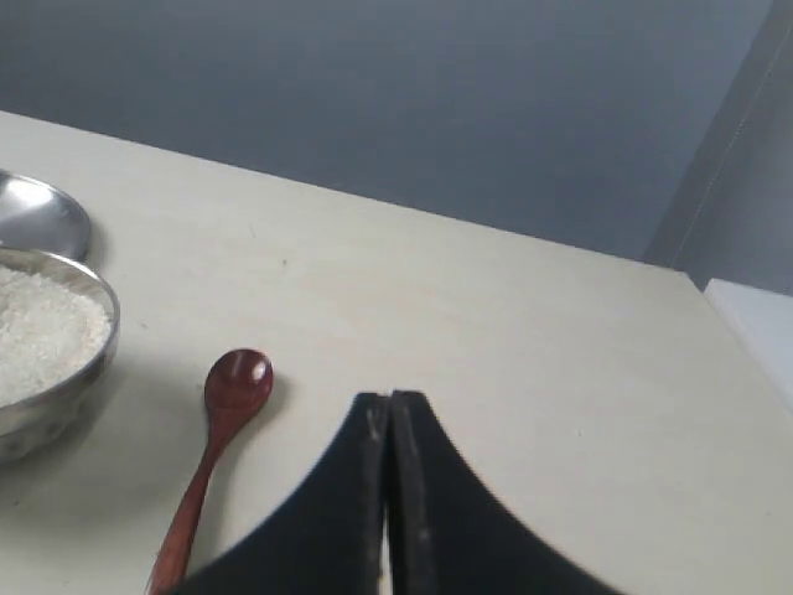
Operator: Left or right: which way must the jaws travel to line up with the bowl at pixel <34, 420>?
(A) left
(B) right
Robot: A
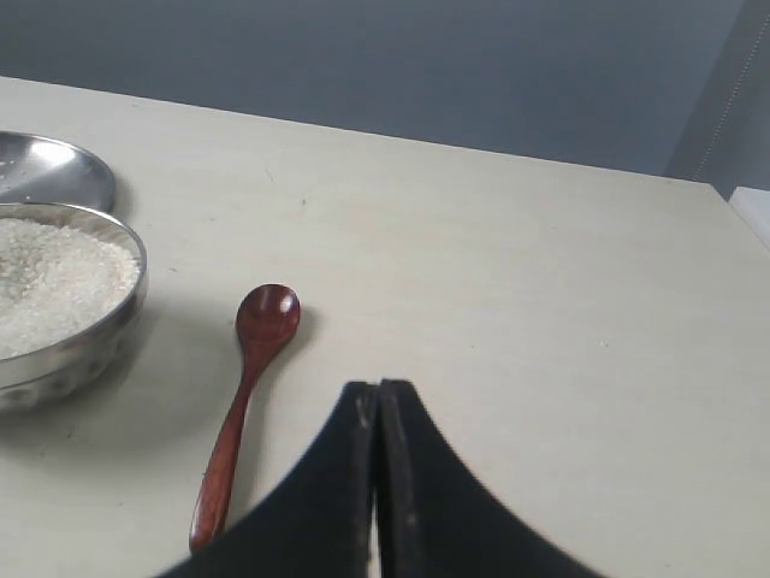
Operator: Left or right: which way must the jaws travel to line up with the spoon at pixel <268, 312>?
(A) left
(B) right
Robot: A
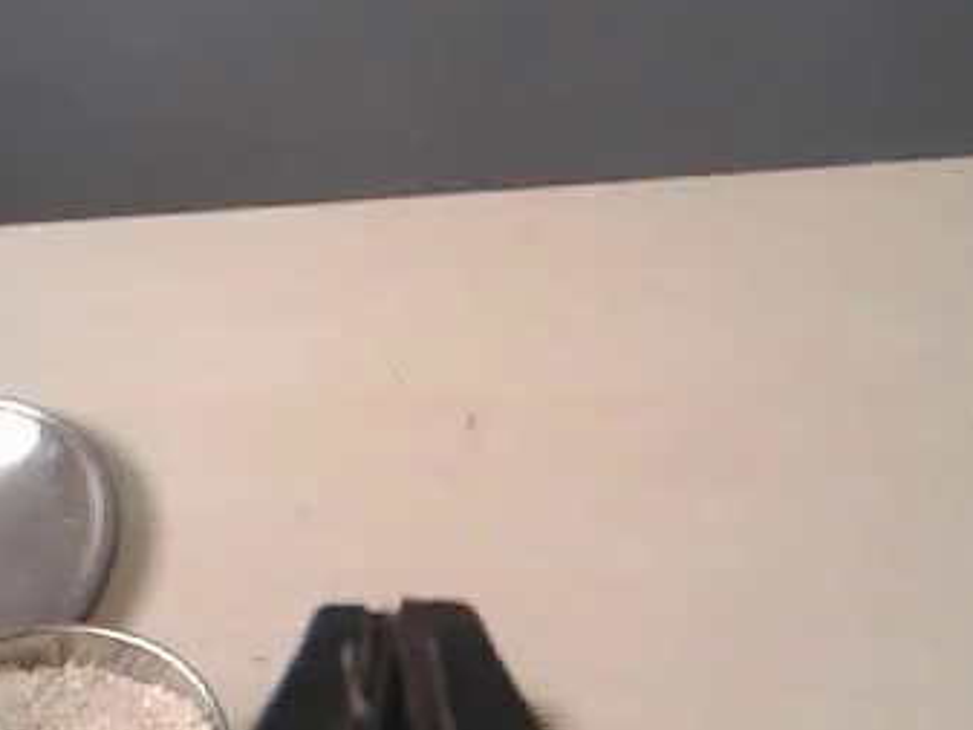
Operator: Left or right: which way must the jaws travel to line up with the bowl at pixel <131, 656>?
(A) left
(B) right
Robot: A
